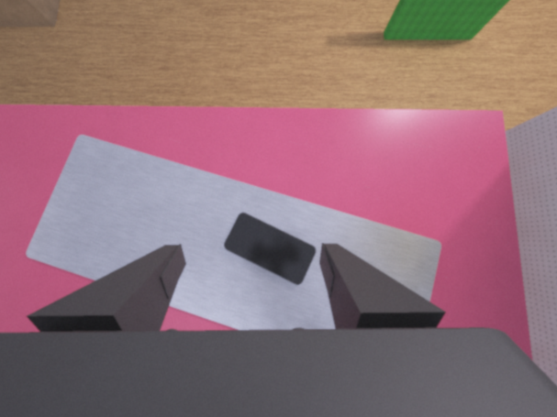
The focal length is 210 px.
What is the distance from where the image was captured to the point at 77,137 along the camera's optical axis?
15.08 inches

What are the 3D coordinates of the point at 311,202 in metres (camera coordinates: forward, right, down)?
(0.369, 0.057, -0.011)

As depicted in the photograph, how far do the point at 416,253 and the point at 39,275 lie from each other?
2.075 ft

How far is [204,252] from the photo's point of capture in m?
0.354

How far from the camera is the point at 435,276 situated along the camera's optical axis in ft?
1.155

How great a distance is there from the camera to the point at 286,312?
34.1cm

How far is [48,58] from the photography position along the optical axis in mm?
1411

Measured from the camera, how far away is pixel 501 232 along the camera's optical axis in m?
0.362

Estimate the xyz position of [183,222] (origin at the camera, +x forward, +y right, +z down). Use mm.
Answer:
(361, -163, 24)

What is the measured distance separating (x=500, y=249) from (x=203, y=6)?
6.653 ft

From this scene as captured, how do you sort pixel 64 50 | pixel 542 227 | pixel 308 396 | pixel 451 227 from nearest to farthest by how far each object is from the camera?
1. pixel 308 396
2. pixel 451 227
3. pixel 542 227
4. pixel 64 50

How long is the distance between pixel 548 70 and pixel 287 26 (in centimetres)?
167.6

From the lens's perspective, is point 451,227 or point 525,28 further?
point 525,28

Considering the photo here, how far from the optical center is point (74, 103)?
1.364 meters

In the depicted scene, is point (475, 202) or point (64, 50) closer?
point (475, 202)

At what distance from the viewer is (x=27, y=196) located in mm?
370

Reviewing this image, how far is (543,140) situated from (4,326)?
3.316ft
